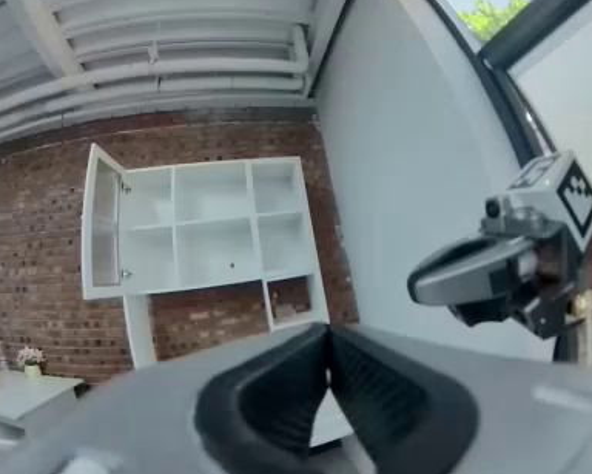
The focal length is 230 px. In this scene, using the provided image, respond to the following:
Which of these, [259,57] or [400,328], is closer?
[400,328]

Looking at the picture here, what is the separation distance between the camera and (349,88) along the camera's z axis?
3.984ft

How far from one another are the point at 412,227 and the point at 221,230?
105.1cm

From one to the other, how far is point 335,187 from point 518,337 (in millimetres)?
1386

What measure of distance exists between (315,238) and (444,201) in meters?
0.958

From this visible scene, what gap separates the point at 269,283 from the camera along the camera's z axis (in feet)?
4.830

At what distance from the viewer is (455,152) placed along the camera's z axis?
2.109 ft

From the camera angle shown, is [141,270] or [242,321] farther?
[242,321]

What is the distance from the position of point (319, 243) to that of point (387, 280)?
0.558 m

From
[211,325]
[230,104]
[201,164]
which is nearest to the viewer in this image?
[201,164]

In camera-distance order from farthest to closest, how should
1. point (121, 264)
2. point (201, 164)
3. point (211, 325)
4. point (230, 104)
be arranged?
1. point (230, 104)
2. point (211, 325)
3. point (201, 164)
4. point (121, 264)

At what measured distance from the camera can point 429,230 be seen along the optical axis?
2.756 ft

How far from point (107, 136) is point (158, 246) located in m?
0.979

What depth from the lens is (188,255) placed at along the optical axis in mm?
1346

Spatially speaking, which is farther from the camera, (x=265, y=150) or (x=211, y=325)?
(x=265, y=150)

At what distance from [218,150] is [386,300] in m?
1.466

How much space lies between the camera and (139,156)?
143.4cm

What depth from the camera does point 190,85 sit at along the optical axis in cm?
127.2

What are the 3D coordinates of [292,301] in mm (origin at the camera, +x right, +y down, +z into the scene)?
(-27, 414, 1478)

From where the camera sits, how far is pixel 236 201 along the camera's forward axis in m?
1.453

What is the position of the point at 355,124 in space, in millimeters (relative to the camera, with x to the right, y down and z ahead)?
(343, -658, 1233)

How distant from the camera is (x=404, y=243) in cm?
100.1

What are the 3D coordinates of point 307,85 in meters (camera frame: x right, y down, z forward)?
(0.068, -1.066, 1.440)
